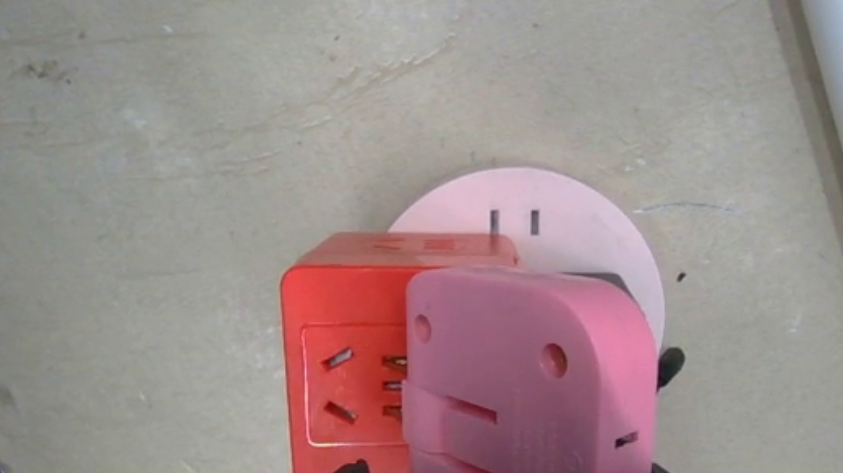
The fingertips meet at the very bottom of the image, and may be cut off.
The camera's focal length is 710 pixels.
the pink plug @ column 529, row 391 fingertip range: 3 centimeters.
